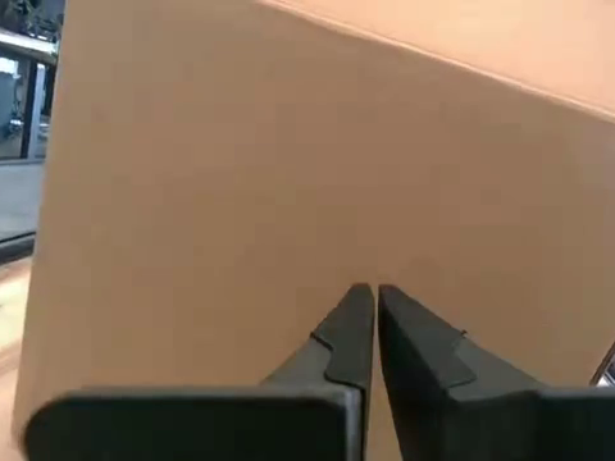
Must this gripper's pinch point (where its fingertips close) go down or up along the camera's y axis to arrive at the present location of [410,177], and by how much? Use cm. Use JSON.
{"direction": "up", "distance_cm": 3.8}

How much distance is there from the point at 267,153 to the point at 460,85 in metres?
0.067

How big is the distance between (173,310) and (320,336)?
0.367 feet

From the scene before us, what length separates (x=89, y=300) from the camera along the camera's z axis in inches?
7.02

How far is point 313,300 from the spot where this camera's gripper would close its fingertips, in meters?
0.051

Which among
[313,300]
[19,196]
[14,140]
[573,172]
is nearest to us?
[573,172]

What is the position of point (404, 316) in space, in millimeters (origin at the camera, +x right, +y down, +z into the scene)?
(19, 17, 82)

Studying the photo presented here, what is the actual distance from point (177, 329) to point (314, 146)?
0.307ft

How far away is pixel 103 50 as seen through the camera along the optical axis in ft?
0.484

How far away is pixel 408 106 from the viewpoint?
131 mm

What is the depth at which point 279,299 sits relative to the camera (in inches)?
6.26

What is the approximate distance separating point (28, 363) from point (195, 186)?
0.400 feet

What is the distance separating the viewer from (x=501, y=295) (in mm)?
141

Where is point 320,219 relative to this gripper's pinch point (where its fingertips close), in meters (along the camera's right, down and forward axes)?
(-0.014, -0.024, 0.039)

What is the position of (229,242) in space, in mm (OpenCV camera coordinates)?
(-28, 5, 157)

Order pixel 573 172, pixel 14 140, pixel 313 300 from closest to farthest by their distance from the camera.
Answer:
1. pixel 573 172
2. pixel 313 300
3. pixel 14 140

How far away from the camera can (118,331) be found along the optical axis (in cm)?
17.9

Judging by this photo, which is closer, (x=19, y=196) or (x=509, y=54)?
(x=509, y=54)

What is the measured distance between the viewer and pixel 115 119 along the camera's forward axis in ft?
0.503

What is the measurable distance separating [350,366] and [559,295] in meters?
0.110

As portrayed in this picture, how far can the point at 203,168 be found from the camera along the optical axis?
0.151 m

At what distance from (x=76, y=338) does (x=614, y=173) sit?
216 millimetres

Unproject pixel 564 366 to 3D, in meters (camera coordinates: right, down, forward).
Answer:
(0.094, 0.050, 0.143)

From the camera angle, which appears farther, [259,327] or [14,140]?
[14,140]

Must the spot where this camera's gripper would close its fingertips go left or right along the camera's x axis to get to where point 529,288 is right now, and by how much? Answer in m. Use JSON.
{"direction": "right", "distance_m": 0.059}

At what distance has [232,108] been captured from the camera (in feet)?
0.470
